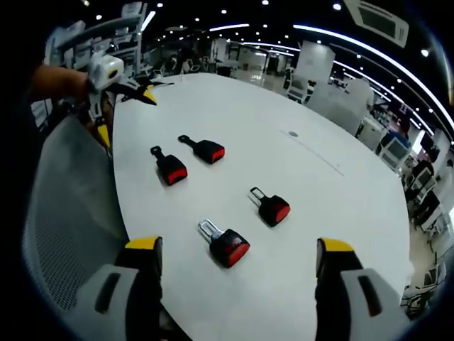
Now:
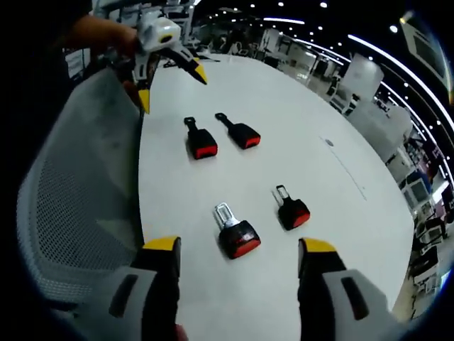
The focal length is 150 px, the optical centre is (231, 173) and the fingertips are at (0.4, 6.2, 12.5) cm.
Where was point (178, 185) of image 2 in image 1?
[159, 213]
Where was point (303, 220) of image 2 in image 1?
[285, 213]
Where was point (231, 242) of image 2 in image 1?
[222, 252]
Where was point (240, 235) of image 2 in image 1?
[228, 244]
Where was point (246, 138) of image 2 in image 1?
[211, 153]
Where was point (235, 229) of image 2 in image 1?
[222, 239]
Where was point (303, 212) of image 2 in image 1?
[283, 206]
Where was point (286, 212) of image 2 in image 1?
[266, 210]
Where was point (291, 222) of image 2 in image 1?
[273, 218]
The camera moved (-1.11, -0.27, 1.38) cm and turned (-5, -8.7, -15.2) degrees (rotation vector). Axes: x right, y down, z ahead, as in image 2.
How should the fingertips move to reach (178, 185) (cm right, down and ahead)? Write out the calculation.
In image 1: (159, 213)
Lens distortion: too large to triangulate
Estimated depth ≈ 25.6 cm
Right of the camera ≈ -9.5 cm
Down from the camera ≈ 2.1 cm
From the fingertips = (right, down, depth) − fingertips = (-9.5, 2.1, 25.6) − (0.4, 6.2, 12.5) = (-9.9, -4.1, 13.1) cm
If I closed now, would that point be between the fingertips? no
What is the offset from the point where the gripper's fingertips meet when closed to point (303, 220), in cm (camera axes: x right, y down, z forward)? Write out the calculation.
In image 1: (285, 213)
Lens distortion: too large to triangulate
Estimated depth ≈ 23.8 cm
Right of the camera ≈ 12.9 cm
Down from the camera ≈ 8.4 cm
From the fingertips = (right, down, depth) − fingertips = (12.9, 8.4, 23.8) − (0.4, 6.2, 12.5) = (12.5, 2.2, 11.3) cm
If I closed now, would that point be between the fingertips? no
